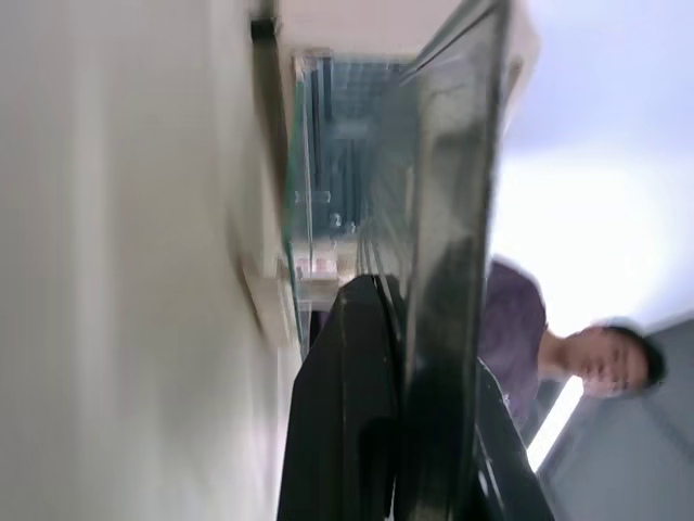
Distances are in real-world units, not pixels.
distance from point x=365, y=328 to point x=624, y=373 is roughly 110.9 cm
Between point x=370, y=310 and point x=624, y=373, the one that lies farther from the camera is point x=624, y=373.
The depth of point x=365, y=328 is 6.8 cm.
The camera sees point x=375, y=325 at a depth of 6.9 cm.
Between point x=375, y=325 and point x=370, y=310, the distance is 0.3 cm.
